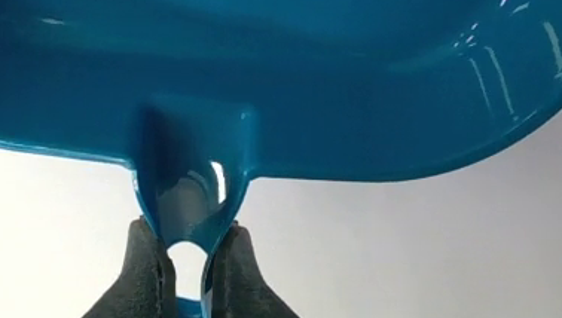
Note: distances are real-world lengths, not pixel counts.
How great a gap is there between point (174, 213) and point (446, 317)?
125mm

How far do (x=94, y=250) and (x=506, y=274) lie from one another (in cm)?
13.4

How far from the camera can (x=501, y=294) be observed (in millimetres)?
206

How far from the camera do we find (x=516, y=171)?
0.20m

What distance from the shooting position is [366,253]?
0.21 meters

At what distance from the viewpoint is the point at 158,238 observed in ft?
0.39

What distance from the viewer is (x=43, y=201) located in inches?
8.51

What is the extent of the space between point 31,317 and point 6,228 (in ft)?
0.11

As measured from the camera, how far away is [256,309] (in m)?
0.09

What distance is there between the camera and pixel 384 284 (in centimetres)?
21.1

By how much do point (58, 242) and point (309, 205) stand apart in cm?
8.9

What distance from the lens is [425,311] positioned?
211 mm

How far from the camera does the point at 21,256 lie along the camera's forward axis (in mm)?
220

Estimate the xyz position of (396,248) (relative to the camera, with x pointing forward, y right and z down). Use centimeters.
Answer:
(20.8, 3.6, 2.8)

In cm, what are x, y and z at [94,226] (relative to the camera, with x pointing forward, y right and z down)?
(21.7, -6.5, 2.3)

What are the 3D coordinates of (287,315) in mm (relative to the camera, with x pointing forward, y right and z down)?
(91, 1, 22)
